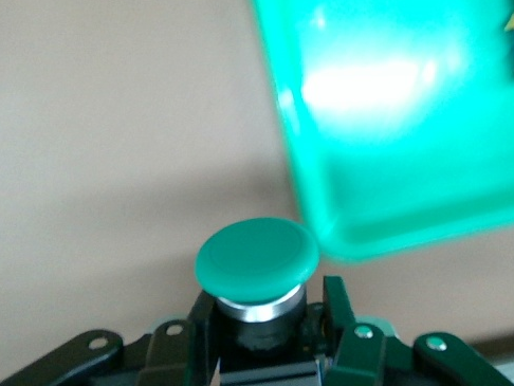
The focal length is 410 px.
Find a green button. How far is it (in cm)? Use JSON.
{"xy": [259, 257], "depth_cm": 12.8}
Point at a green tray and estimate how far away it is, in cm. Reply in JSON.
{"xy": [422, 144], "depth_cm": 29.1}
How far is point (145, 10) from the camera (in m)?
0.286
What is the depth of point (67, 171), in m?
0.290
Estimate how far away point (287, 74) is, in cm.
26.7
